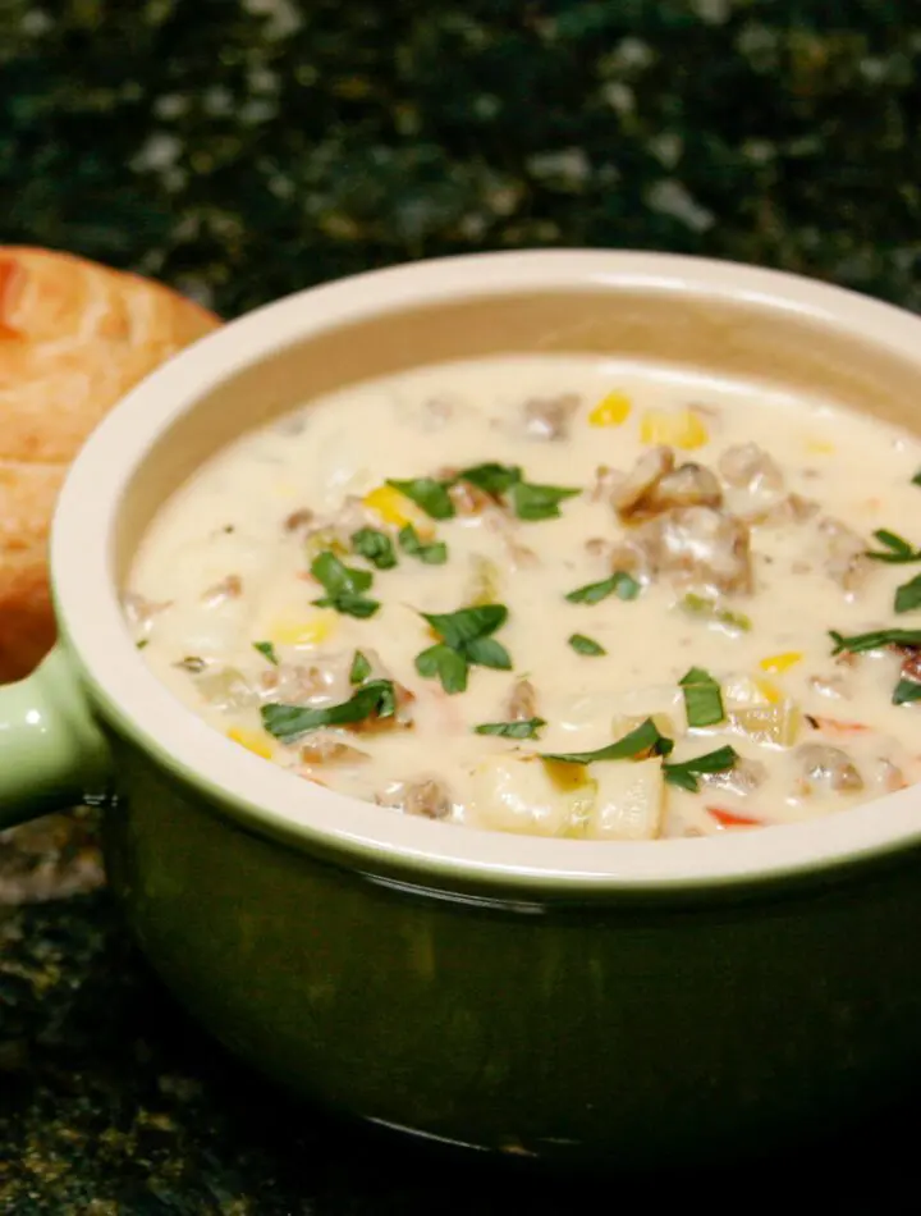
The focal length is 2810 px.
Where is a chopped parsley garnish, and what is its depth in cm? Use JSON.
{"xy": [330, 714], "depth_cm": 36.0}
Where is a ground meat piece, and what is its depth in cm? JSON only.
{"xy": [702, 548], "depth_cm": 38.8}
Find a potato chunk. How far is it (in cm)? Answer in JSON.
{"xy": [528, 798], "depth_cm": 34.2}
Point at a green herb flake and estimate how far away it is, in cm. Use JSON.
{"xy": [622, 748], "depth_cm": 35.3}
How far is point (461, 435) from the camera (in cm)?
42.7
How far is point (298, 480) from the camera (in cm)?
41.5
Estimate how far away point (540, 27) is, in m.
0.505
